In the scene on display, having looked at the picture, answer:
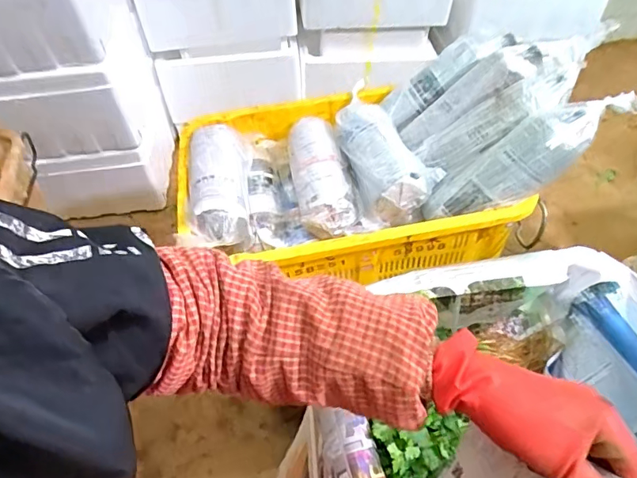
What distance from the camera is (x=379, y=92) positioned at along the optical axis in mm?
1077

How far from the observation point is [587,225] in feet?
5.542

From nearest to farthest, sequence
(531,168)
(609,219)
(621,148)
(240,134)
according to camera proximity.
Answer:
1. (531,168)
2. (240,134)
3. (609,219)
4. (621,148)

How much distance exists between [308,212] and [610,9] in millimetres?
2005

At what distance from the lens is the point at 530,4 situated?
1.655m

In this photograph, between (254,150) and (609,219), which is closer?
(254,150)

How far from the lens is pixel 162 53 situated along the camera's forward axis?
71.98 inches

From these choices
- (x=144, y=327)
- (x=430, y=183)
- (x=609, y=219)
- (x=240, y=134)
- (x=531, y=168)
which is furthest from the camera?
(x=609, y=219)

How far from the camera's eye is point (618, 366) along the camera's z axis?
2.087 feet

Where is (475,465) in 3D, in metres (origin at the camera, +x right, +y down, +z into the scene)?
(0.139, 0.200, 0.417)

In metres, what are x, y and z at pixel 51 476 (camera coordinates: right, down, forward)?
(-0.099, 0.088, 0.176)

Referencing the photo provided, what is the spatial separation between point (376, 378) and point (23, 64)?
1.701 m

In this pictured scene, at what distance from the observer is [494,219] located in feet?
2.744

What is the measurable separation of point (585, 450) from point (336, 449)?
13.03 inches

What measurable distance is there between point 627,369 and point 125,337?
2.113 feet

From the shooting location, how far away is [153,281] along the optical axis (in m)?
0.299

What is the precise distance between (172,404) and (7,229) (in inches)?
50.63

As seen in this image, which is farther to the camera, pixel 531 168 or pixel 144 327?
pixel 531 168

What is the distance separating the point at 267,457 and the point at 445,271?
86.1 cm

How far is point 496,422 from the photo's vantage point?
29.7 cm

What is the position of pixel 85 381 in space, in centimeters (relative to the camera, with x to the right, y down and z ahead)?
(-9.5, 5.8, 19.3)

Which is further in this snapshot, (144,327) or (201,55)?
(201,55)

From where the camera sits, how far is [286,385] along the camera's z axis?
328mm
